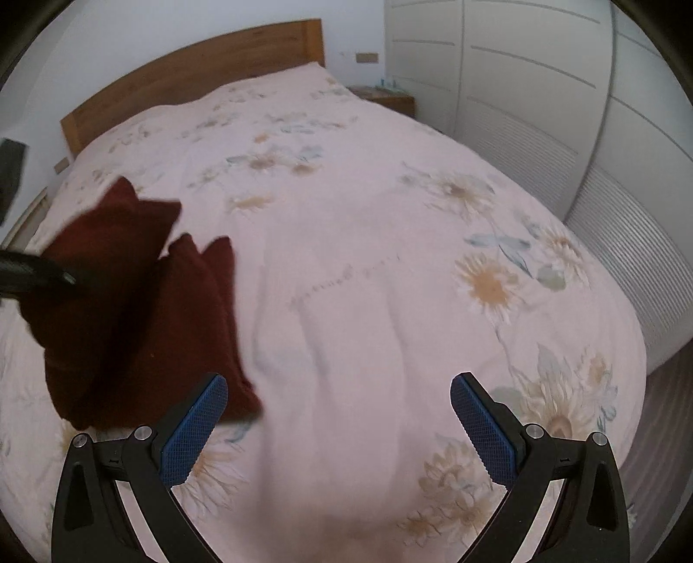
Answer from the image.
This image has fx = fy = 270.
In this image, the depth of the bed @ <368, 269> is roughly 0.293 m.
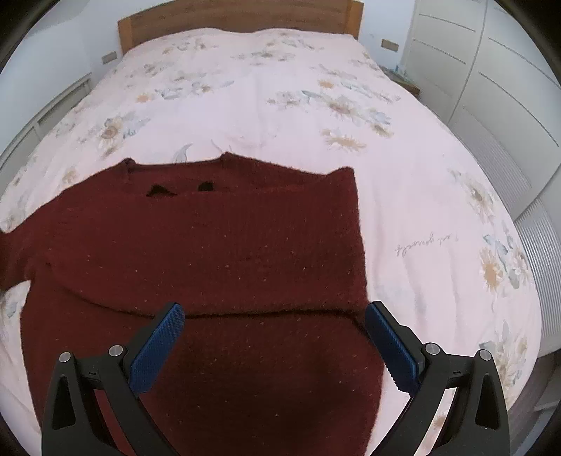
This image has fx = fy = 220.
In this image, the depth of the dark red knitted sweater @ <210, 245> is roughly 0.223 m.
